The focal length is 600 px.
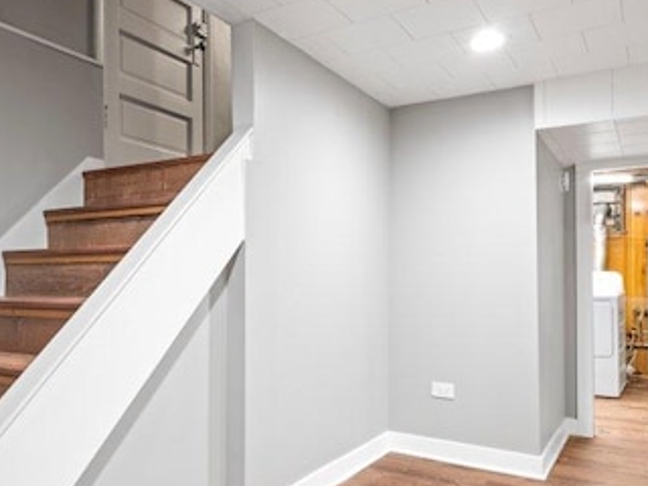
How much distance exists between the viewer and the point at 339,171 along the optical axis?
138 inches

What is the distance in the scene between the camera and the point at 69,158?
3.09 m

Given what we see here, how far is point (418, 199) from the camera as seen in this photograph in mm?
4112

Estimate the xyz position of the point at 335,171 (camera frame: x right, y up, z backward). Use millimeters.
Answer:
(46, 400, -3452)

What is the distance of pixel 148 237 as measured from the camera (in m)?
2.07

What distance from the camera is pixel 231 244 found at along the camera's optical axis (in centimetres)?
254

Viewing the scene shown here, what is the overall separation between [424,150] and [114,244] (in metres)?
2.27

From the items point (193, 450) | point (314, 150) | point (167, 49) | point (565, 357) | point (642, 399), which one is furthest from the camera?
point (642, 399)

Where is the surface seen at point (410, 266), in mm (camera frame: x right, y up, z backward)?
(553, -163, -4106)

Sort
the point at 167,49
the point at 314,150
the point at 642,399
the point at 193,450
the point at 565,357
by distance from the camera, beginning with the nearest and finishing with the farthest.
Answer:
1. the point at 193,450
2. the point at 314,150
3. the point at 167,49
4. the point at 565,357
5. the point at 642,399

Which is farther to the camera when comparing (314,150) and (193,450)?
(314,150)

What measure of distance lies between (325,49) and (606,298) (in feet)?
15.7

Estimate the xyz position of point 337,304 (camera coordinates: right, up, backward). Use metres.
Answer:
(0.06, -0.36, -3.45)

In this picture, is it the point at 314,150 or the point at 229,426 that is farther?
the point at 314,150

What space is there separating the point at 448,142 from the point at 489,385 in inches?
61.3

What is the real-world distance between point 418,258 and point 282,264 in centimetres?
140

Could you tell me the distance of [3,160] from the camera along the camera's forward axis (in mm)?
2723

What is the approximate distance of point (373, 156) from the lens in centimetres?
395

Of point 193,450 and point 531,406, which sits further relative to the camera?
point 531,406

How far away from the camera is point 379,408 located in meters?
3.98

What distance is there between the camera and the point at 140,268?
196 cm

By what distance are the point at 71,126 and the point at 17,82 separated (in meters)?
0.36

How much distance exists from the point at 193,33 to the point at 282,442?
9.32 ft
